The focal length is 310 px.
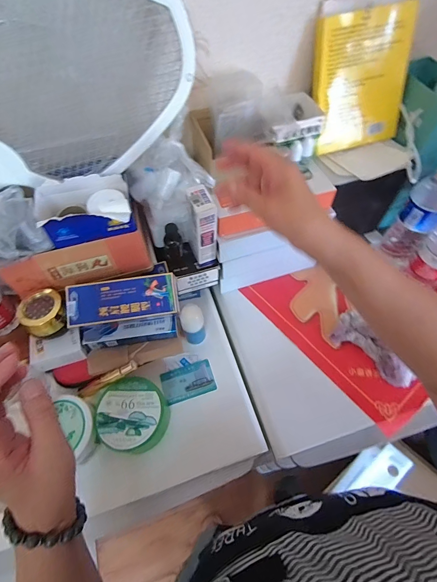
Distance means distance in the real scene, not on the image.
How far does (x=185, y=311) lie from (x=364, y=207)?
15.54 inches

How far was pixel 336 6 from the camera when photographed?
0.389 m

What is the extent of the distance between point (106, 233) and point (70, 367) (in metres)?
0.223

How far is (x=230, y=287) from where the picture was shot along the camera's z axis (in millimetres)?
596

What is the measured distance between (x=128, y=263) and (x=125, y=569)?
129.5 cm

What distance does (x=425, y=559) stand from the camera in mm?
240

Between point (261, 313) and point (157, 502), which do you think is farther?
point (261, 313)

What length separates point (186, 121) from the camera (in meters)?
0.457

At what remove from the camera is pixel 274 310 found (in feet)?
1.894

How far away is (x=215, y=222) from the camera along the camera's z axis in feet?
1.451

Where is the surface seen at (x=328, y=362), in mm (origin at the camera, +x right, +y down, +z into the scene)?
(185, 120, 526)

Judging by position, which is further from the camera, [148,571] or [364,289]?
[148,571]

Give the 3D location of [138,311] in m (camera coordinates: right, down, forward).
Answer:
(-0.114, 0.028, 0.435)

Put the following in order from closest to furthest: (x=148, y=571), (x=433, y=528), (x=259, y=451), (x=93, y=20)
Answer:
(x=433, y=528) < (x=93, y=20) < (x=259, y=451) < (x=148, y=571)

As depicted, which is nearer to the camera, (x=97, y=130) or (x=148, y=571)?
(x=97, y=130)

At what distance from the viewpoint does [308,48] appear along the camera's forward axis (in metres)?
0.428

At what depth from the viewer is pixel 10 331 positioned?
0.498 m

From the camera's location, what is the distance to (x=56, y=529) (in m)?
0.252

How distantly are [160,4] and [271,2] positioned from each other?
15.9cm

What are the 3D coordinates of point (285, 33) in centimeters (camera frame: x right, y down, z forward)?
(9.1, -35.2, 40.6)

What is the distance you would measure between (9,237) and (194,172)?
253mm

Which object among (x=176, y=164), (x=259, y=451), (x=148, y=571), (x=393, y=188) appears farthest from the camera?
(x=148, y=571)

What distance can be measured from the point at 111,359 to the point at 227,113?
40.6cm
